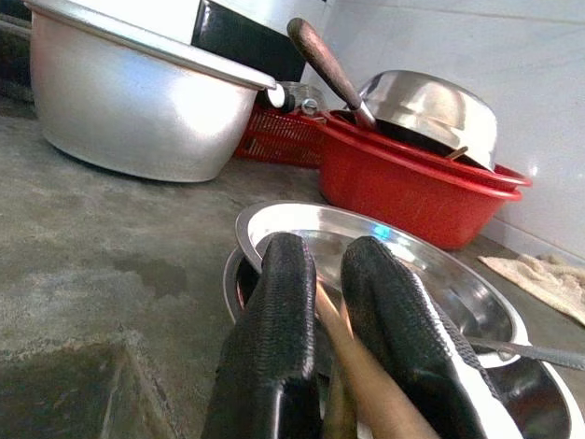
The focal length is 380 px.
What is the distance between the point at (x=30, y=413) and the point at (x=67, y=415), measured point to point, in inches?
~0.6 in.
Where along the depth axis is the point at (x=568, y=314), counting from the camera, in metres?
~0.387 m.
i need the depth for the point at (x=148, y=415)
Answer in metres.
~0.141 m.
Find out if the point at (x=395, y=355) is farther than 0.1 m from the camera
No.
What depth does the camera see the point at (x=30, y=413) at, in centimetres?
~14.9 cm.
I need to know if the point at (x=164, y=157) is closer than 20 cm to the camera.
No.
